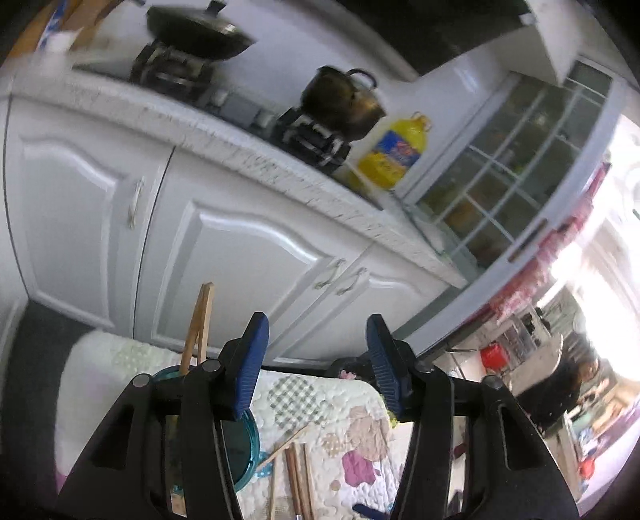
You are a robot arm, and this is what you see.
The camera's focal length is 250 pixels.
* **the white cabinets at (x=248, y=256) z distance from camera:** 49.8 cm.
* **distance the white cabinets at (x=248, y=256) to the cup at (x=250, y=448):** 37.7 cm.
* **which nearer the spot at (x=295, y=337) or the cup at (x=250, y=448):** The cup at (x=250, y=448).
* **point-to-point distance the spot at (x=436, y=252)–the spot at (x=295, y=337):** 52.2 cm.
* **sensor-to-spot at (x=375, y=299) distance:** 72.7 cm.
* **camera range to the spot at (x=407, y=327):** 92.7 cm.
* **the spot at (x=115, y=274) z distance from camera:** 43.2 cm.
